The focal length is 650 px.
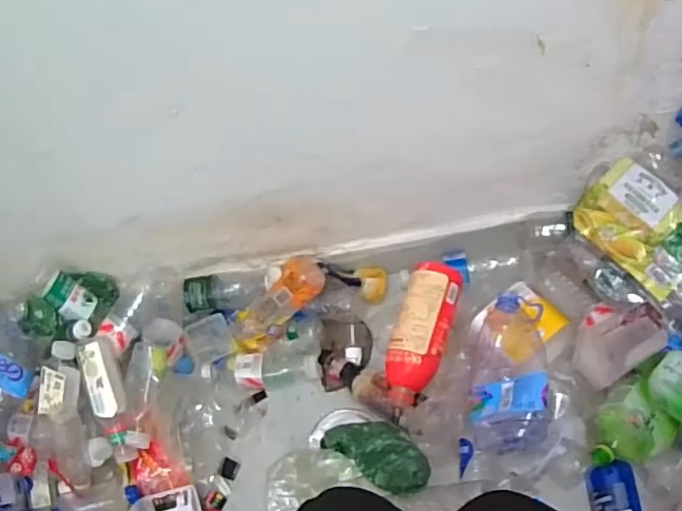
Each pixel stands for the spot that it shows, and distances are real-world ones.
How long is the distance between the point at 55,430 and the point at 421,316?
618 mm

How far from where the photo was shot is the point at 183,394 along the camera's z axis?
106.4 cm

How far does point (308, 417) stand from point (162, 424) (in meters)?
0.243

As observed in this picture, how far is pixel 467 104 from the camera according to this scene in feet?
2.822

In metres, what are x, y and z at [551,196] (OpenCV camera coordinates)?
(0.340, -0.095, 1.009)

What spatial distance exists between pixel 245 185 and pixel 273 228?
11.4 centimetres

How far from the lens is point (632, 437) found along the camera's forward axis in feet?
2.674

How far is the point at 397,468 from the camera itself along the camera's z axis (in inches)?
35.66

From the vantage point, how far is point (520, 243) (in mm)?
1091

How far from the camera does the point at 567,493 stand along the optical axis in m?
0.885

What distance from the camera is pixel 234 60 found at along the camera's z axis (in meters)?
0.766

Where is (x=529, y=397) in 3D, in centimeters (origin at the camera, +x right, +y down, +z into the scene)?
(24.2, 18.8, 80.6)

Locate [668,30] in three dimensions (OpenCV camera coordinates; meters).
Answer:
(0.429, -0.305, 0.749)

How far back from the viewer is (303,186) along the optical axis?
96.2 centimetres

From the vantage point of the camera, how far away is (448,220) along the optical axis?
1.032m
